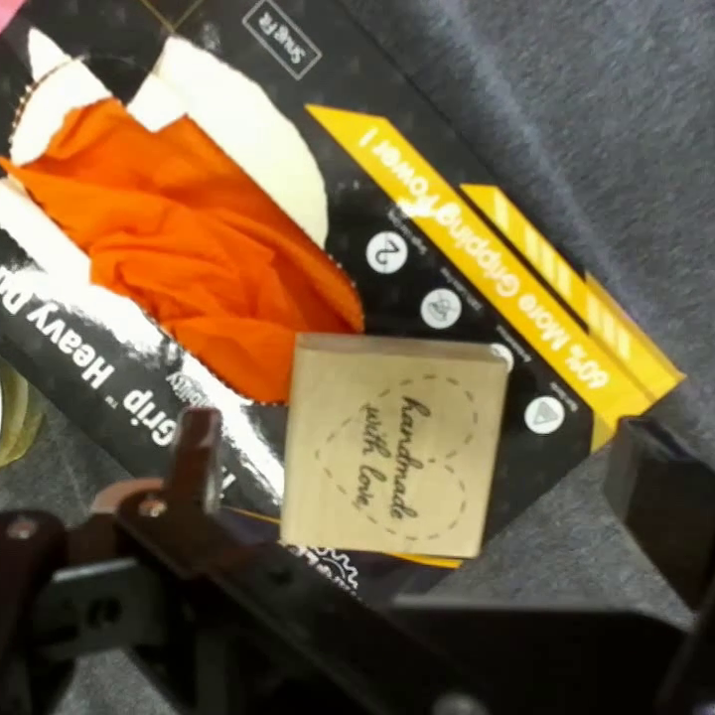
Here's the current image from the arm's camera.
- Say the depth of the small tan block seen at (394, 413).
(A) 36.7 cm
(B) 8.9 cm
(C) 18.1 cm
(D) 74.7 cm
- C
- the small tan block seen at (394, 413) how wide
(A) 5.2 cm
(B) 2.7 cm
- A
